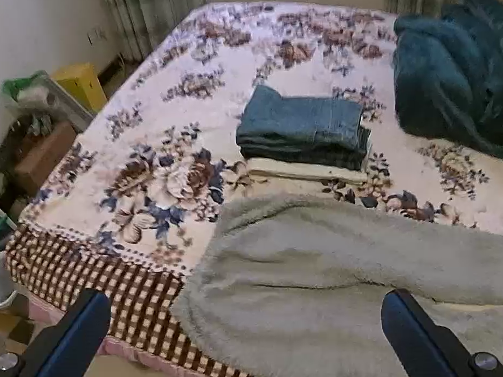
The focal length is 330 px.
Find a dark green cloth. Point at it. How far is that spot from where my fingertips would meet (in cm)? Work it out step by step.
Where the fingertips would meet: at (245, 279), depth ≈ 13.1 cm
Dark green cloth: at (284, 128), depth ≈ 73.4 cm
Ahead = object depth − fingertip depth = 73.4 − 13.1 = 60.3 cm
Right of the fingertips ≈ 8.9 cm
Down from the fingertips ≈ -18.0 cm
Total distance = √(ahead² + right² + down²) = √(60.3² + 8.9² + (-18.0)²) = 63.6 cm
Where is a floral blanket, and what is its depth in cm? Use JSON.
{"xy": [123, 218], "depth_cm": 77.7}
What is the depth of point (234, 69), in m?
1.156
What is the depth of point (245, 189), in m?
0.797
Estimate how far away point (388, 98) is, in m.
0.984
